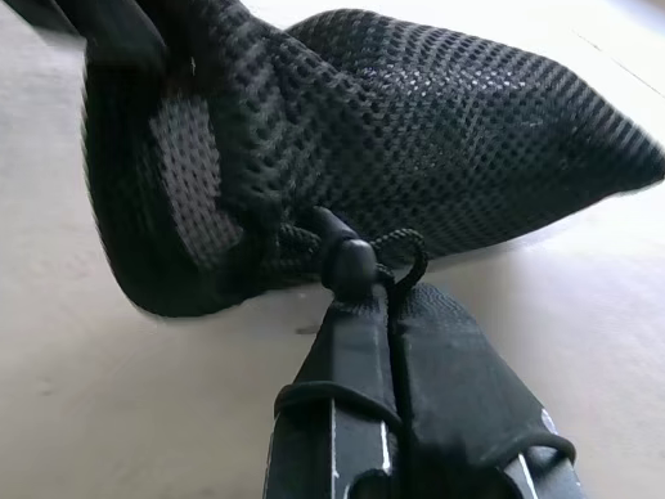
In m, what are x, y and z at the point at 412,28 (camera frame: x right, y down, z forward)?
(0.021, -0.057, 0.134)

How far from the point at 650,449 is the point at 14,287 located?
0.190 meters

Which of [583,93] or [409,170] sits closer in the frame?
[409,170]

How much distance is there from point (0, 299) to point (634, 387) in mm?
191

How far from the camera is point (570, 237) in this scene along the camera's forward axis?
0.178 meters

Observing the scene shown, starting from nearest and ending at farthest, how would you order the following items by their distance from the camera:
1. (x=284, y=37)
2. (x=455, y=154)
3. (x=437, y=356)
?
(x=437, y=356)
(x=284, y=37)
(x=455, y=154)

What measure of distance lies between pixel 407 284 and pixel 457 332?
2.6 cm

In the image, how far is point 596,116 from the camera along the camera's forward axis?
14.6 cm

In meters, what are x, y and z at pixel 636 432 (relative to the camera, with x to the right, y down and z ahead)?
(0.083, 0.050, 0.135)

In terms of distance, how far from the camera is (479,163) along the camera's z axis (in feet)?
0.445

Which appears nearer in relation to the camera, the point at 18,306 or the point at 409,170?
the point at 409,170

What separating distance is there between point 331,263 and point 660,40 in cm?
26.5

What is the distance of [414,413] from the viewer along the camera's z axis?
0.058m

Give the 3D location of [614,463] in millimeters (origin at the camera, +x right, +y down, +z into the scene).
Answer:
(74, 56, 129)

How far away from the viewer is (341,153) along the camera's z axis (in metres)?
0.110

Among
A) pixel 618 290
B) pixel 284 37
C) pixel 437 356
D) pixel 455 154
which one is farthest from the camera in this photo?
pixel 618 290

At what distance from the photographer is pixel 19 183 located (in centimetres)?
18.4

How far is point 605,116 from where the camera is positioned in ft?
0.483

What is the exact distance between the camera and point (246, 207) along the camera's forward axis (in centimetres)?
9.5

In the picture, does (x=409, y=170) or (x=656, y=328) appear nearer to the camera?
(x=409, y=170)

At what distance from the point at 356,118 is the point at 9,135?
0.519 ft

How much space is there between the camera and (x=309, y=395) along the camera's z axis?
0.200 feet

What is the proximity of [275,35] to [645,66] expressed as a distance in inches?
8.67
